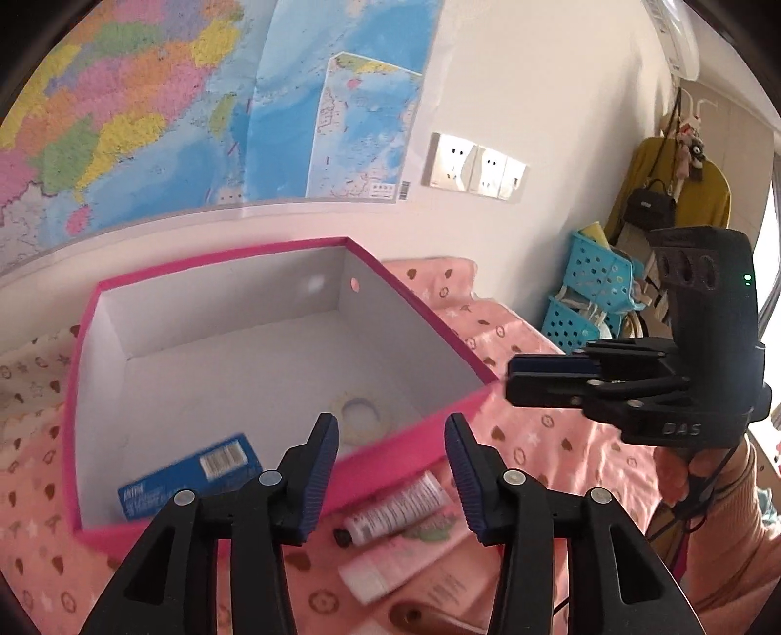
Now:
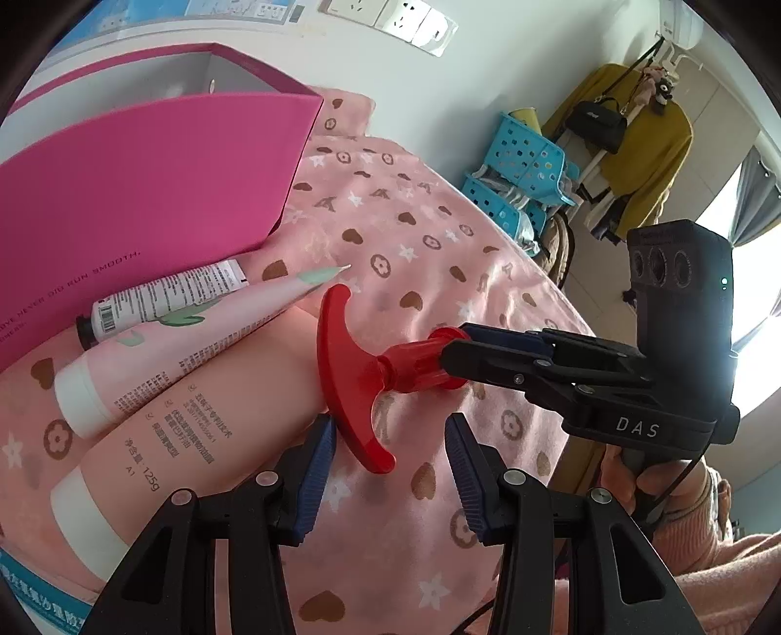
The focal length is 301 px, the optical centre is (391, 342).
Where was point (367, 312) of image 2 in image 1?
hidden
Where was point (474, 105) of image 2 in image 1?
[550, 236]
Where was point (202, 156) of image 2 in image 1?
[432, 438]
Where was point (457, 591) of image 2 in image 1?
out of view
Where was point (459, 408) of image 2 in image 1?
hidden
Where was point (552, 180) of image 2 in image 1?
[624, 293]
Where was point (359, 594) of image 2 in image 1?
out of view
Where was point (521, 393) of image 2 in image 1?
hidden
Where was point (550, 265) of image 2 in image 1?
hidden
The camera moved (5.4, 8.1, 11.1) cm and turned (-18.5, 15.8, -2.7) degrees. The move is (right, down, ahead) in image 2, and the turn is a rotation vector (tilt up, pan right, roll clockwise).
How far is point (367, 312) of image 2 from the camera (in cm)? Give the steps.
In image 1: hidden, so can't triangulate
Depth by eye ≈ 18.6 cm
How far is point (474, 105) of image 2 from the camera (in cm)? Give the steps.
In image 1: (550, 236)
Lens distortion: too large to triangulate
Depth by eye ≈ 51.9 cm
